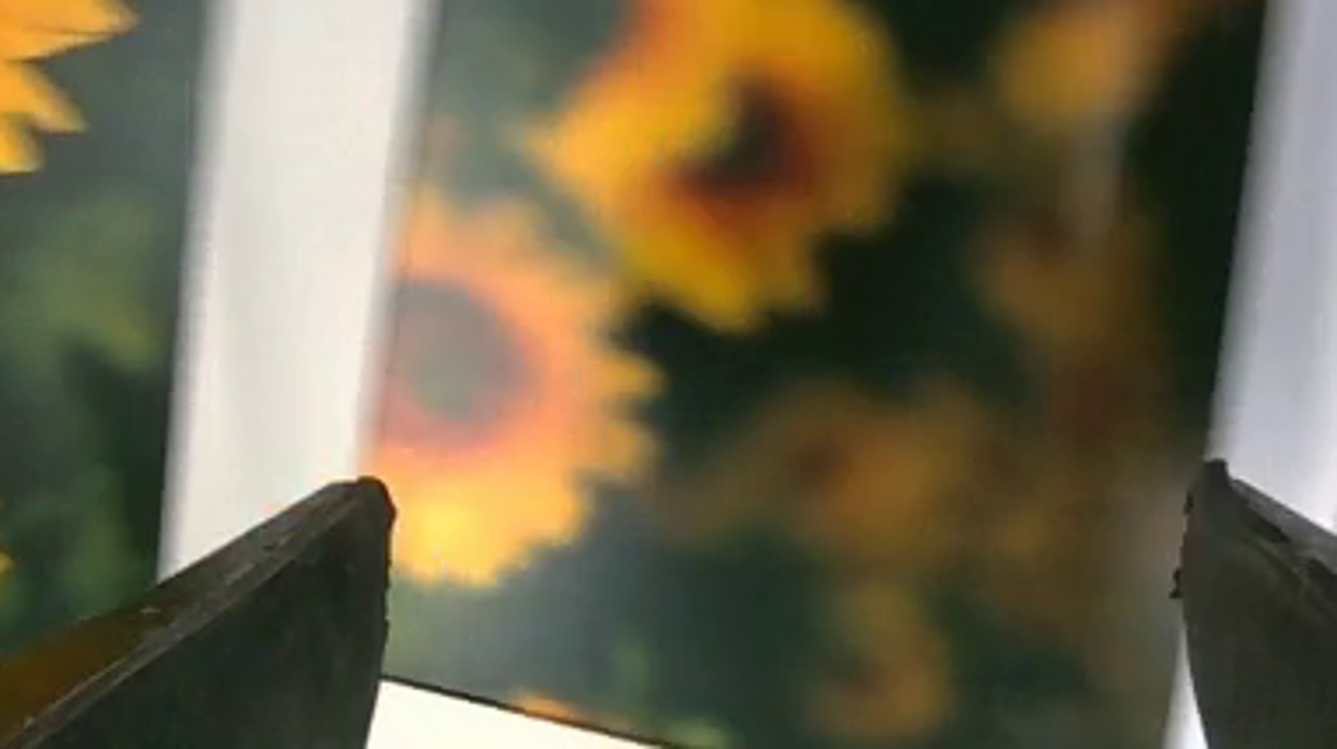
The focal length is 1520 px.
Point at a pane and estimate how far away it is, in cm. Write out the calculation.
Position in the image: (799, 369)
Edge pixels: (431, 66), (1239, 173)
Span in pixels = √((1239 − 431)² + (173 − 66)²) = 815 px
Actual span ≈ 9.8 cm
Depth = focal length × actual span / span in pixels = 1520 × 9.8 / 815 = 18.3 cm
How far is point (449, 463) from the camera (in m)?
0.199
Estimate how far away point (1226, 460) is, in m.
0.190
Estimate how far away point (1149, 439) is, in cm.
19.0
